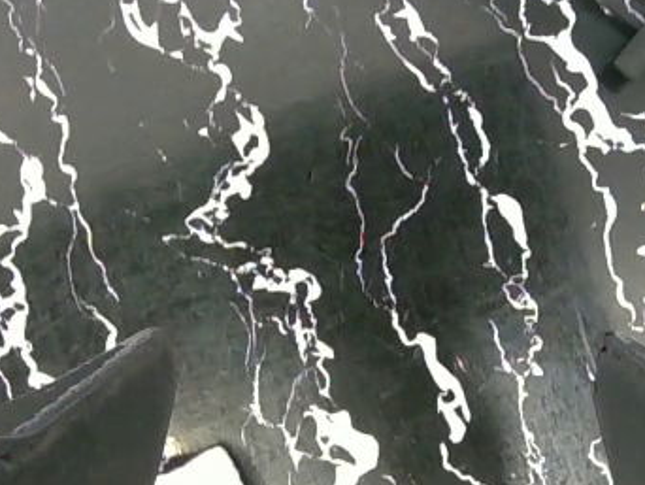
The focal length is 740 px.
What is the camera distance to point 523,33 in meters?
0.332

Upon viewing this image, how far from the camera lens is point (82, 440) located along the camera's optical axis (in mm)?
109

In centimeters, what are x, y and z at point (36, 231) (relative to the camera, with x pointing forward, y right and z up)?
(36.0, -13.4, 0.5)

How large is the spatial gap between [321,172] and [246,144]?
3.8cm

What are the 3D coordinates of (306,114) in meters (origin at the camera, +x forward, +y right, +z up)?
(0.344, -0.007, 0.059)

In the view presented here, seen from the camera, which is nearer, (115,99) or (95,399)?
(95,399)

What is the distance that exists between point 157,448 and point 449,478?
0.732ft

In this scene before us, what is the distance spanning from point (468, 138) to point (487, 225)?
0.041 metres

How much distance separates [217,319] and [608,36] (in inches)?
8.72

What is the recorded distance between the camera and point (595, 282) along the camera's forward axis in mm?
327

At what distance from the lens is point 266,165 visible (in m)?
0.347

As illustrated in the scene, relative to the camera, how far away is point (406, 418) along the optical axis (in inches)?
13.29

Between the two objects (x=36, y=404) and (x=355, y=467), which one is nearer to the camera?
(x=36, y=404)

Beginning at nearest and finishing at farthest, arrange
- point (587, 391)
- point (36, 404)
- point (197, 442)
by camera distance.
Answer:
point (36, 404)
point (587, 391)
point (197, 442)

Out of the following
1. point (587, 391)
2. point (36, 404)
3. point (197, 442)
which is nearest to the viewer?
point (36, 404)

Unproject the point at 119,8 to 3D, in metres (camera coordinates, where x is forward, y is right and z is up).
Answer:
(0.356, -0.094, 0.109)

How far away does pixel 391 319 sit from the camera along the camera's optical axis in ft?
1.112

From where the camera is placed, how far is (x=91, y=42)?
358 mm

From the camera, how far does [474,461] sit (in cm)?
33.4

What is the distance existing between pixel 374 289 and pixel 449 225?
1.79 inches

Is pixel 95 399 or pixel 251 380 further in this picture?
pixel 251 380

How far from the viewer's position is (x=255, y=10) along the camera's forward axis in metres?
0.348

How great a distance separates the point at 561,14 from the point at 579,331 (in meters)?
0.145
